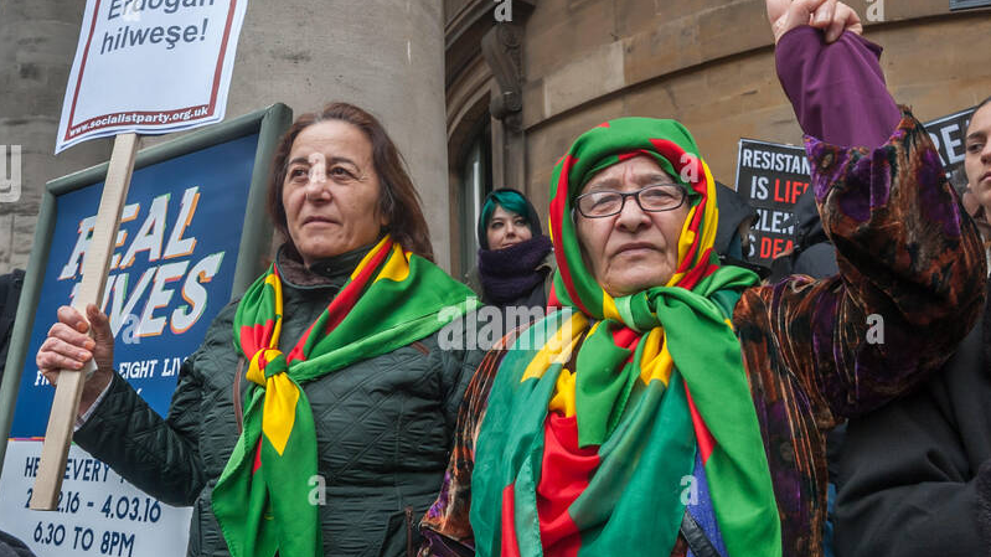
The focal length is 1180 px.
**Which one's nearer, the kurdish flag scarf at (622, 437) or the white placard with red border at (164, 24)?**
The kurdish flag scarf.

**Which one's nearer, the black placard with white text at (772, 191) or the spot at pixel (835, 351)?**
The spot at pixel (835, 351).

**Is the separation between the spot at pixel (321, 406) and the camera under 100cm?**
No.

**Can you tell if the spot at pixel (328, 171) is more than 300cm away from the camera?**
No.

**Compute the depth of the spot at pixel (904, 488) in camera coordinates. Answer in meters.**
1.082m.

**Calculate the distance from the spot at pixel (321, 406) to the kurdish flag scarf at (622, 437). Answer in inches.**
19.5in.

